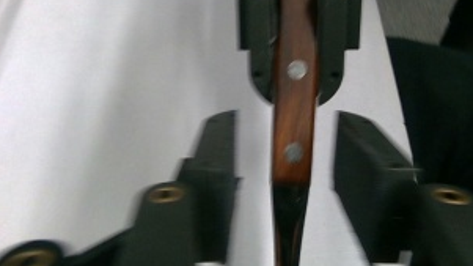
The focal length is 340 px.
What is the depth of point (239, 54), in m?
0.206
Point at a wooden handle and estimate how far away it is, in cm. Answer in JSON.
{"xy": [300, 65], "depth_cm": 9.3}
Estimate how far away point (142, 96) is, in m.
0.193
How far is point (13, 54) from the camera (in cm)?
20.6
